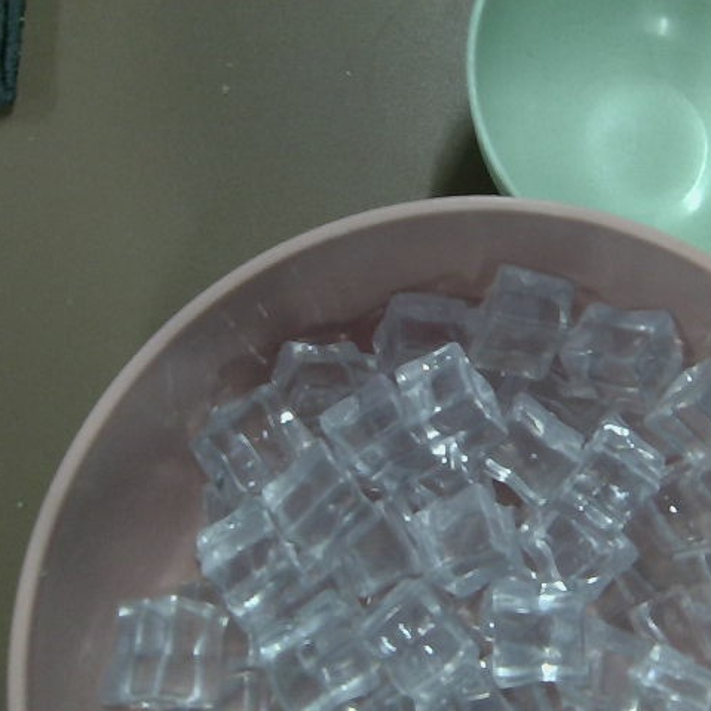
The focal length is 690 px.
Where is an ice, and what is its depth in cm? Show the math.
Location: (168, 655)
Opposite edges: (116, 648), (221, 656)
Apparent size = √((221 - 116)² + (656 - 648)²) = 105 px
Physical size ≈ 2.5 cm
Distance = focal length × physical size / apparent size = 690 × 2.5 / 105 = 16.4 cm
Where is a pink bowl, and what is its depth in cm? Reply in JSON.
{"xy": [115, 532], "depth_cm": 16.6}
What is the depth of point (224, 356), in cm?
17.3
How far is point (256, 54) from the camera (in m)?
0.260
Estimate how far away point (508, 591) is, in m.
0.181
